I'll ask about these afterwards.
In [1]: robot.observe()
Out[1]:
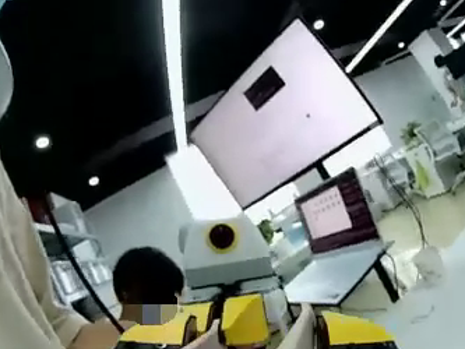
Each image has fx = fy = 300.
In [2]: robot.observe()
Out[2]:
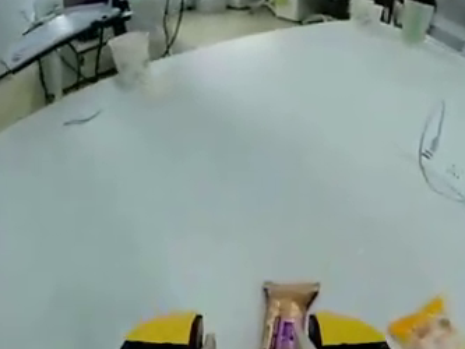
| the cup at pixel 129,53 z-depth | 0.433 m |
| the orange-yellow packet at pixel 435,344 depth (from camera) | 0.140 m |
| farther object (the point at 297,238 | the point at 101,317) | the point at 297,238 |
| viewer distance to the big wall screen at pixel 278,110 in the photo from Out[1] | 0.828 m |
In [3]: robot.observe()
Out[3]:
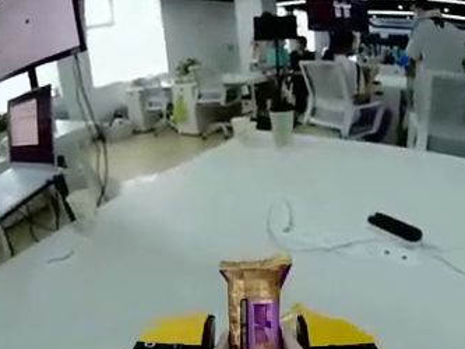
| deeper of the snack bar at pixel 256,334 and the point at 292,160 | the point at 292,160 |
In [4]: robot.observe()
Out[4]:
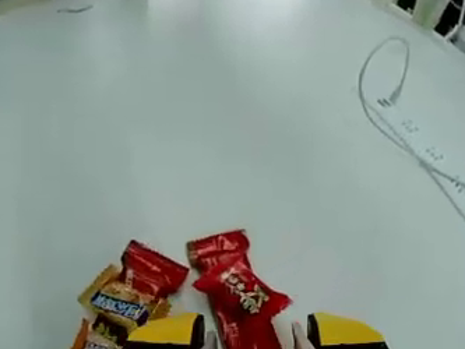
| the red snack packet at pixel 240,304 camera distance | 0.123 m |
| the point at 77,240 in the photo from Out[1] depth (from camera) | 2.769 m |
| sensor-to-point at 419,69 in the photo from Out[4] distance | 0.397 m |
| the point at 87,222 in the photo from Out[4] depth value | 0.168 m |
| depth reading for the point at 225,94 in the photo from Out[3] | 3.638 m |
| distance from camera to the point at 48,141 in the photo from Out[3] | 0.705 m |
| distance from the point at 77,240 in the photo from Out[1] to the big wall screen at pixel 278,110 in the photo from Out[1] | 2.771 m |
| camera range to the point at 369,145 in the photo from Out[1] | 4.925 m |
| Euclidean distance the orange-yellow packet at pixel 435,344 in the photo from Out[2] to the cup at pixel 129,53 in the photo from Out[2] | 0.524 m |
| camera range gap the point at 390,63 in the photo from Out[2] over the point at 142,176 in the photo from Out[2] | 0.205 m |
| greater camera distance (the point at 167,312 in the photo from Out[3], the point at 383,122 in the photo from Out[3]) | the point at 383,122 in the photo from Out[3] |
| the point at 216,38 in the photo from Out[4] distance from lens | 0.335 m |
